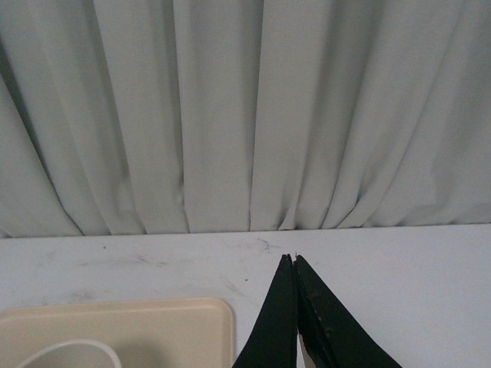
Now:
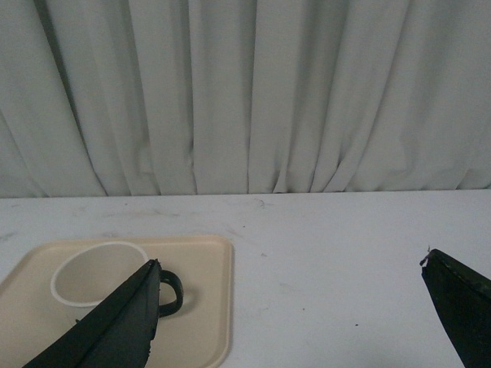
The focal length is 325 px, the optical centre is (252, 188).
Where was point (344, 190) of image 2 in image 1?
[362, 225]
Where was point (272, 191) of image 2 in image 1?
[277, 228]
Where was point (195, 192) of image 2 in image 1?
[187, 231]
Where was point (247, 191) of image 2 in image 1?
[249, 229]
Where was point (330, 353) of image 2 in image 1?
out of view
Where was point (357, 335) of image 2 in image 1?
out of view
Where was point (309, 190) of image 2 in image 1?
[320, 227]
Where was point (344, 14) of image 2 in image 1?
[375, 23]
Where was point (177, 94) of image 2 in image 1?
[162, 122]
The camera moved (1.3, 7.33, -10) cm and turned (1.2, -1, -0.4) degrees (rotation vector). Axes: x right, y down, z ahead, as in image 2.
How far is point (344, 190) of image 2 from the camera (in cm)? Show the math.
Match in image 1: (362, 225)
Lens distortion: small
With the camera's turn undone = (362, 225) rotated by (-1.2, 1, 0.4) degrees = (368, 233)
Parallax in y = 233 - 190 = 43 px
Pixels from centre = 233 - 188 = 45 px
Depth = (focal length * move down - pixels from centre * move ahead) / parallax = (325 * 7.33 - 45 * (-10)) / 43 = (2382.25 - (-450)) / 43 = 2832.25 / 43 = 65.9 cm
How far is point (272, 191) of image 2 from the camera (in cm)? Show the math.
Match in image 1: (277, 228)
Lens distortion: small
With the camera's turn undone = (277, 228) rotated by (-1.2, 1, 0.4) degrees = (282, 235)
Parallax in y = 235 - 191 = 44 px
Pixels from centre = 235 - 188 = 47 px
Depth = (focal length * move down - pixels from centre * move ahead) / parallax = (325 * 7.33 - 47 * (-10)) / 44 = (2382.25 - (-470)) / 44 = 2852.25 / 44 = 64.8 cm
